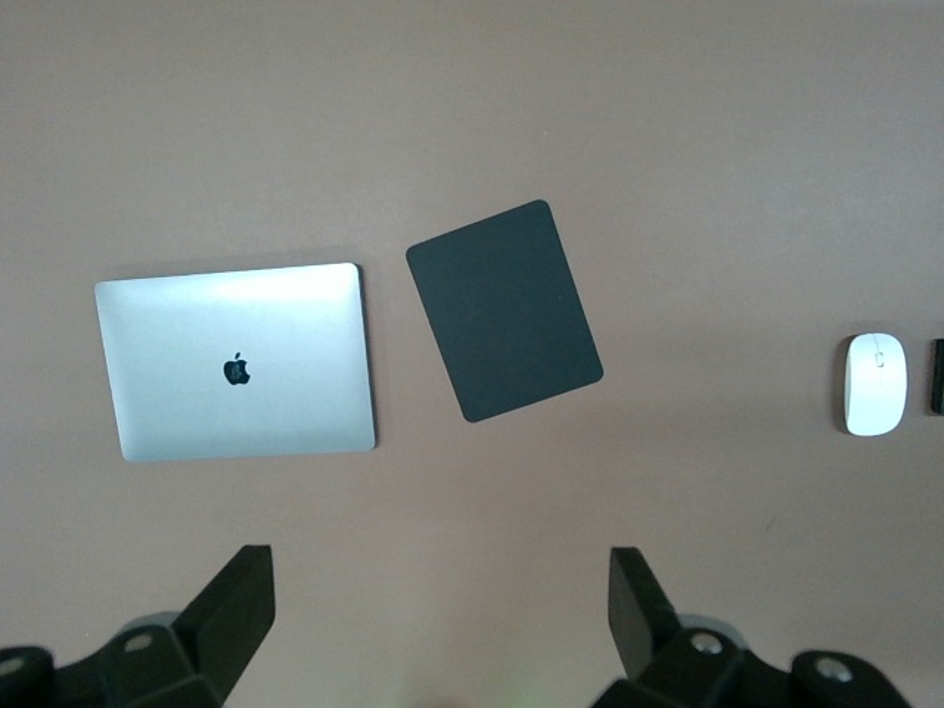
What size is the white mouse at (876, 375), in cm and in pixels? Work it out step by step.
Physical size ≈ 11.0 cm
Edges: (876, 334), (876, 434)
Size in pixels = 434 - 334 = 100 px
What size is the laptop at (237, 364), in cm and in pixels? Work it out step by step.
Physical size ≈ 30.5 cm
Edges: (108, 375), (366, 355)
Size in pixels = √((366 - 108)² + (375 - 355)²) = 259 px
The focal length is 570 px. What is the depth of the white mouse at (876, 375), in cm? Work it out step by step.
Depth = focal length · physical size / size in pixels = 570 · 11.0 / 100 = 62.7 cm
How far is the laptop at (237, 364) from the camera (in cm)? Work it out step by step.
Depth = focal length · physical size / size in pixels = 570 · 30.5 / 259 = 67.1 cm
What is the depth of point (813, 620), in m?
0.67
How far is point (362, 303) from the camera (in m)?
0.63
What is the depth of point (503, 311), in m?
0.63
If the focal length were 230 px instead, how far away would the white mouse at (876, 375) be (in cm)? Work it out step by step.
Depth = focal length · physical size / size in pixels = 230 · 11.0 / 100 = 25.3 cm
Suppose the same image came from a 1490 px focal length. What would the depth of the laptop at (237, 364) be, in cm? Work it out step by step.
Depth = focal length · physical size / size in pixels = 1490 · 30.5 / 259 = 175.5 cm
